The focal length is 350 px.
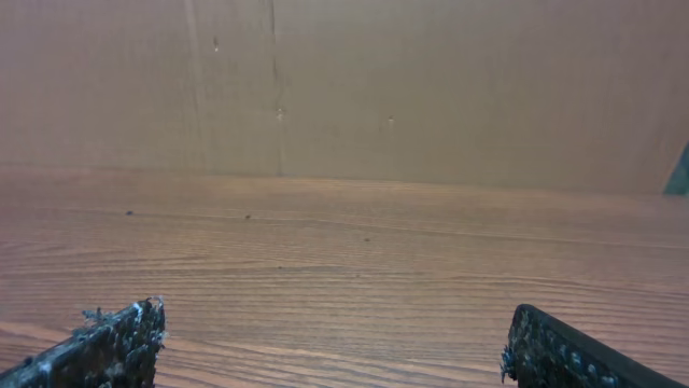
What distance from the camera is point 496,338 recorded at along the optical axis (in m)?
0.317

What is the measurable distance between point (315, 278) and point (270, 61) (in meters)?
0.372

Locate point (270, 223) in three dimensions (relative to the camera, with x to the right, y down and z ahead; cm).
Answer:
(-10.1, 4.5, 49.7)

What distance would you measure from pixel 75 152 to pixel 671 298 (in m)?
0.943

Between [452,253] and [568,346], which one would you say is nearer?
[568,346]

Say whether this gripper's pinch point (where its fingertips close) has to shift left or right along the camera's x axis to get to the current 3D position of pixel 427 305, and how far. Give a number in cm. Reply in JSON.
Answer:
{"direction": "right", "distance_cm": 8.8}

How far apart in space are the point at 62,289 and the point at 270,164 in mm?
359

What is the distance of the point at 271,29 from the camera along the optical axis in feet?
1.819

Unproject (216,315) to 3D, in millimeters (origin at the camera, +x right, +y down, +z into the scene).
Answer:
(-122, 121, 342)

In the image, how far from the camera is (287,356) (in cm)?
30.0

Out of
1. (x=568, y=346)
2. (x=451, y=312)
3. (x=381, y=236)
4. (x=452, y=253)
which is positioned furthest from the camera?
(x=381, y=236)

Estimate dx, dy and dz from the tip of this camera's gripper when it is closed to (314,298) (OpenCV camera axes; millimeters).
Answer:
(-28, 75, 270)

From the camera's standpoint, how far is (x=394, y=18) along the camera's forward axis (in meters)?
0.531

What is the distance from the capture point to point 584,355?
0.067 meters

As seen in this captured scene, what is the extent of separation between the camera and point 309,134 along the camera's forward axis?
617mm

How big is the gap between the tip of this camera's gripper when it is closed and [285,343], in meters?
0.244

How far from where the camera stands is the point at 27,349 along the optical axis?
303 mm

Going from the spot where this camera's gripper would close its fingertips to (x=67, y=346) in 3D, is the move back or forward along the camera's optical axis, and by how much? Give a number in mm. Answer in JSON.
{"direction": "back", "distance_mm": 28}

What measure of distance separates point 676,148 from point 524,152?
0.236 metres

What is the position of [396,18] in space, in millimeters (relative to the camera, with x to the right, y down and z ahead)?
(84, -264, 530)

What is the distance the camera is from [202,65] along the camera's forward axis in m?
0.587

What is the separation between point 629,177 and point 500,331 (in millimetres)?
461

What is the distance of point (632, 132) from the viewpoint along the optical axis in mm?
561

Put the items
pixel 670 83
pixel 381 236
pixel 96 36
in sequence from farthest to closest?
1. pixel 96 36
2. pixel 670 83
3. pixel 381 236

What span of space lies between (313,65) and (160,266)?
37.6 centimetres

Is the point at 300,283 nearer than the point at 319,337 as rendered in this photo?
No

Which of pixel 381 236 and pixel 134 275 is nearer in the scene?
pixel 134 275
